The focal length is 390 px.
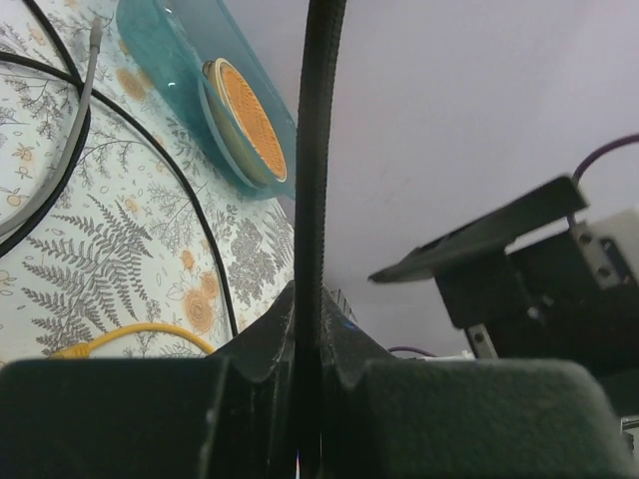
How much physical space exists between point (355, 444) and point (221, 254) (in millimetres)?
457

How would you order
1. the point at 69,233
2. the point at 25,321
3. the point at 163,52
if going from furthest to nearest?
the point at 163,52 > the point at 69,233 > the point at 25,321

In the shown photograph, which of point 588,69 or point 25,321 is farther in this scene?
point 588,69

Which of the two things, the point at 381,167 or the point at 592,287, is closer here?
the point at 592,287

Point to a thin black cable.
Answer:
(318, 150)

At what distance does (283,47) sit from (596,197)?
61.6cm

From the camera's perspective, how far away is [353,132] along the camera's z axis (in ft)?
2.361

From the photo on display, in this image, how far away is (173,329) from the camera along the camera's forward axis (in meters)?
0.348

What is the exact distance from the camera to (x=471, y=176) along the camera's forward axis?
0.720 m

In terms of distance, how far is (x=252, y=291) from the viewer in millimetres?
511

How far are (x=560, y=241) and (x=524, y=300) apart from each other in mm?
40

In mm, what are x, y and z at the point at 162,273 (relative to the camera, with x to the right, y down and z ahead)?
(-141, 29, 368)

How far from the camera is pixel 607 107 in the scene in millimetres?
638

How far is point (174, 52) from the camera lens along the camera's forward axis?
1.427ft

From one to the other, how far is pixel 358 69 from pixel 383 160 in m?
0.165

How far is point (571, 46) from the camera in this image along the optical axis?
61.0 cm

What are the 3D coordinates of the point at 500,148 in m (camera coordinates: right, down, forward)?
(0.336, -0.169, 0.691)

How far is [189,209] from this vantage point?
1.479ft
